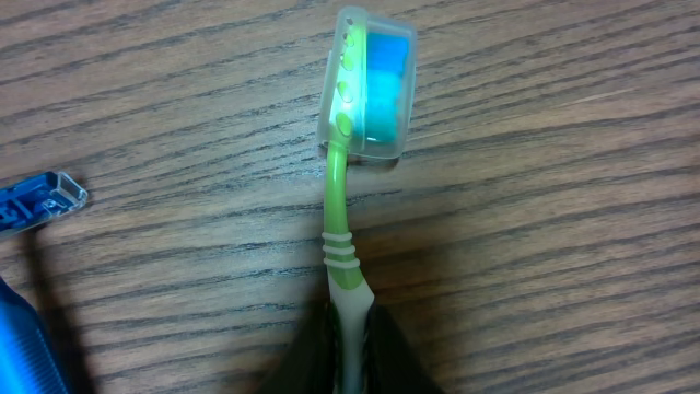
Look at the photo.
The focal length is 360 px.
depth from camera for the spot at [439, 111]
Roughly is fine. 4 in, roughly.
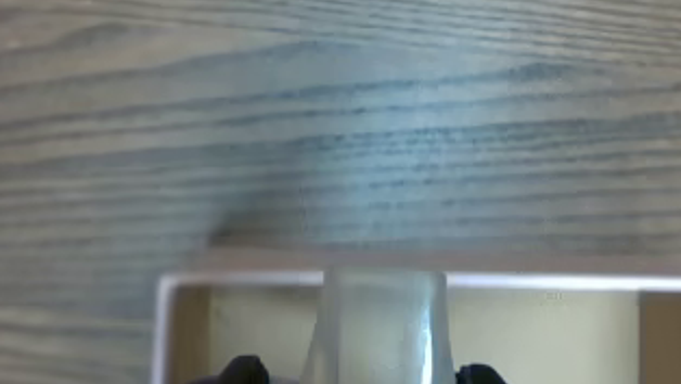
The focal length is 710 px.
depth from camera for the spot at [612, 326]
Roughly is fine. 12 in, roughly.
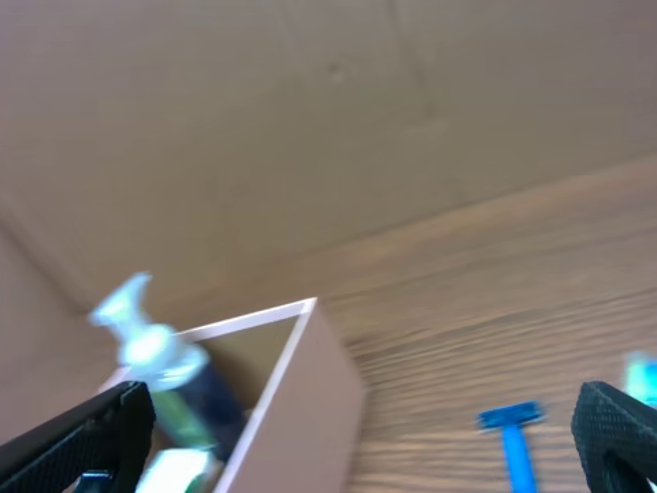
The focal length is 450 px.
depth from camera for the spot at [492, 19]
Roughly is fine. 19 in, roughly.
